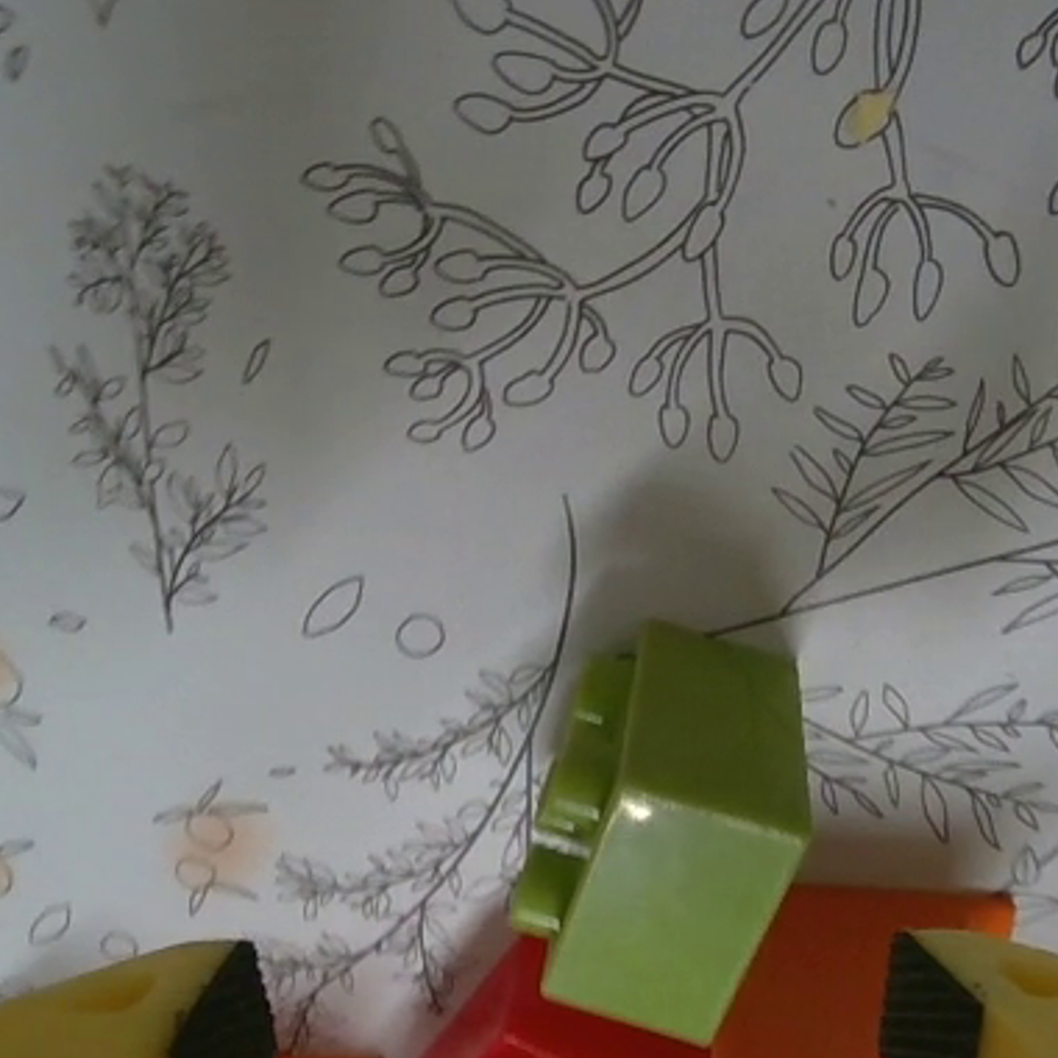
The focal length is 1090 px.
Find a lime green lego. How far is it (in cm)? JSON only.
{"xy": [672, 822], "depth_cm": 10.3}
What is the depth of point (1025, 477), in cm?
11.6
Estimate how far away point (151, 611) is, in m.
0.139
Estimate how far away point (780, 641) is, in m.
0.129
